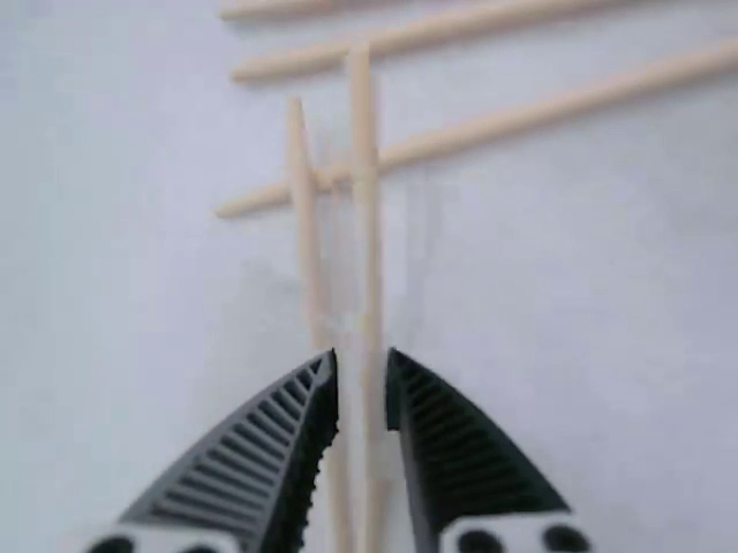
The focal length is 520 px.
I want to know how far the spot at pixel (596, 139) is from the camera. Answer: 4.9 inches
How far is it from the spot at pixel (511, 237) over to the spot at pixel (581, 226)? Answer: 0.7 inches
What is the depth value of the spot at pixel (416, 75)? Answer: 5.3 inches
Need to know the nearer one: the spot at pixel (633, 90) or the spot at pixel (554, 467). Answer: the spot at pixel (633, 90)
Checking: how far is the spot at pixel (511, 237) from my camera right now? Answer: 5.4 inches
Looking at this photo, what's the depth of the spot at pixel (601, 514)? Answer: 5.7 inches
